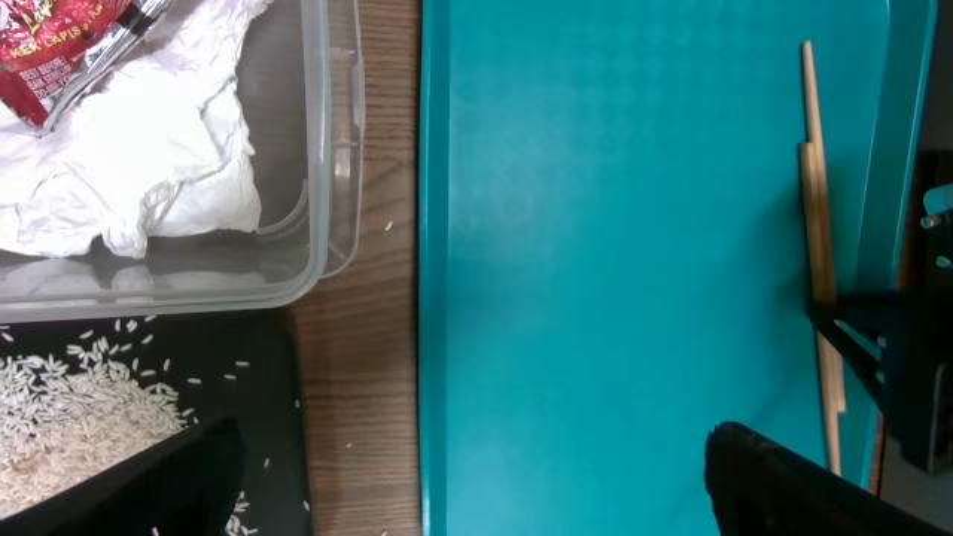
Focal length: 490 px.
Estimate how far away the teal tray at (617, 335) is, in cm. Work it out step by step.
Actual size ≈ 30.0 cm
Opposite edges: (420, 268), (897, 268)
Size in pixels = 897 - 420 = 477 px
Depth = focal length × actual size / size in pixels = 490 × 30.0 / 477 = 30.8 cm
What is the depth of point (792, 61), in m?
0.289
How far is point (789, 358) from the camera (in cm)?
32.0
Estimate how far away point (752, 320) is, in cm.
31.1
